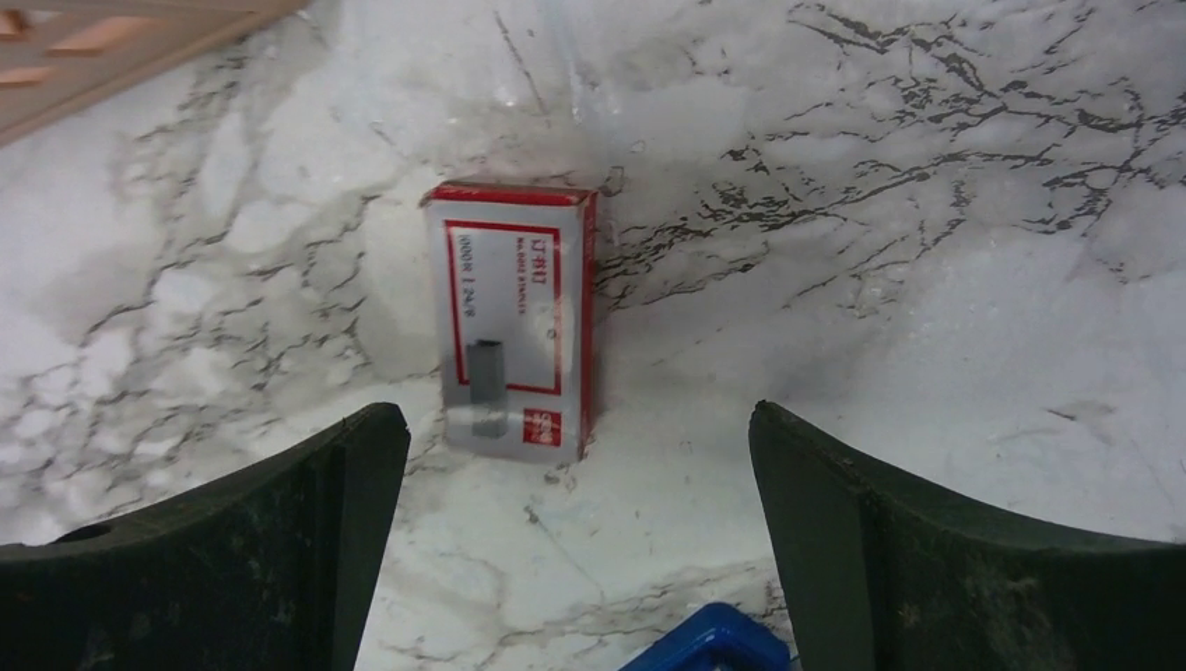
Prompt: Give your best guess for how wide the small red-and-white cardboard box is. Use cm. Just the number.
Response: 3.8

